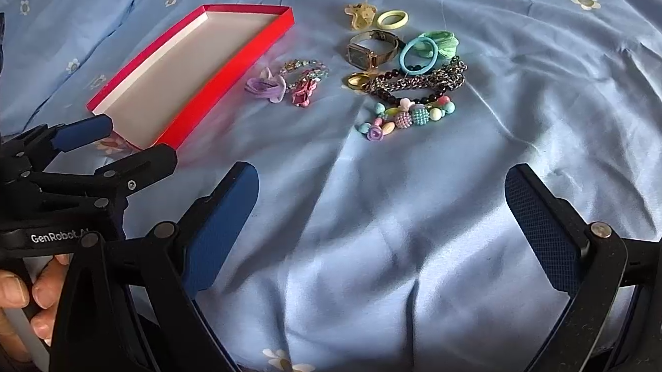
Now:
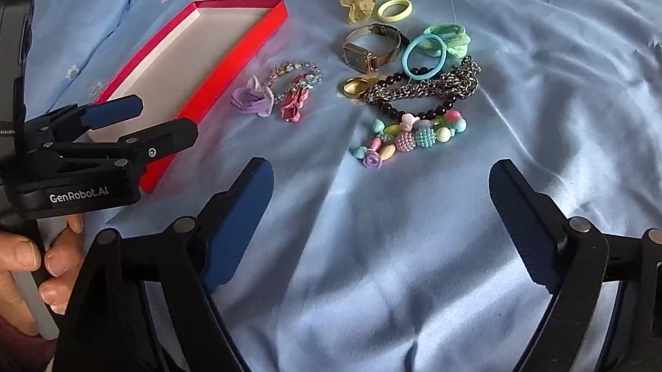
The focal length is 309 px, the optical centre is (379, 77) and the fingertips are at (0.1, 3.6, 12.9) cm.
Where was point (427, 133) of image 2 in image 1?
[422, 113]
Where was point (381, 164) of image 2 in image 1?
[382, 137]
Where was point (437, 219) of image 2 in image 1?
[431, 177]
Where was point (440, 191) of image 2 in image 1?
[434, 156]
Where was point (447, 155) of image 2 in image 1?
[439, 131]
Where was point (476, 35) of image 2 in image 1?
[464, 41]
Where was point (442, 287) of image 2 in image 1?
[438, 231]
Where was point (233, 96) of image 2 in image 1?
[247, 84]
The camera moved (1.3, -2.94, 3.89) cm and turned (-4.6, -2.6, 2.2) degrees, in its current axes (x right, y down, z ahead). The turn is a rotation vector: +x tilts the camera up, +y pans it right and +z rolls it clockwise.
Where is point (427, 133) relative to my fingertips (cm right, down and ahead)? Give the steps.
Match in image 1: (422, 113)
Lens distortion: small
With the camera's turn undone = (422, 113) rotated by (4.6, 2.6, -2.2) degrees = (437, 86)
Shift in y = 86 − 133 = -47 px
Pixels from centre = 86 − 77 = 9 px
Depth = (focal length × move down − pixels from centre × move ahead) / shift = (309 × (-2.94) − 9 × 3.89) / (-47) = (-908.46 − 35.01) / (-47) = -943.47 / (-47) = 20.1 cm
Right of the camera ≈ 3.2 cm
Down from the camera ≈ 3.8 cm
Offset = (right, down, depth) − fingertips = (3.2, 3.8, 20.1) − (0.1, 3.6, 12.9) = (3.1, 0.2, 7.2) cm
Is that point where the fingertips would close? no
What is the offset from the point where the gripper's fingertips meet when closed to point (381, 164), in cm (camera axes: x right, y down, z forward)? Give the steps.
Match in image 1: (382, 137)
Lens distortion: small
With the camera's turn undone = (382, 137) rotated by (4.6, 2.6, -2.2) degrees = (398, 111)
Shift in y = 111 − 164 = -53 px
Pixels from centre = 111 − 77 = 34 px
Depth = (focal length × move down − pixels from centre × move ahead) / shift = (309 × (-2.94) − 34 × 3.89) / (-53) = (-908.46 − 132.26) / (-53) = -1040.72 / (-53) = 19.6 cm
Right of the camera ≈ 0.1 cm
Down from the camera ≈ 5.7 cm
Offset = (right, down, depth) − fingertips = (0.1, 5.7, 19.6) − (0.1, 3.6, 12.9) = (0.0, 2.1, 6.7) cm
Is that point where the fingertips would close? no
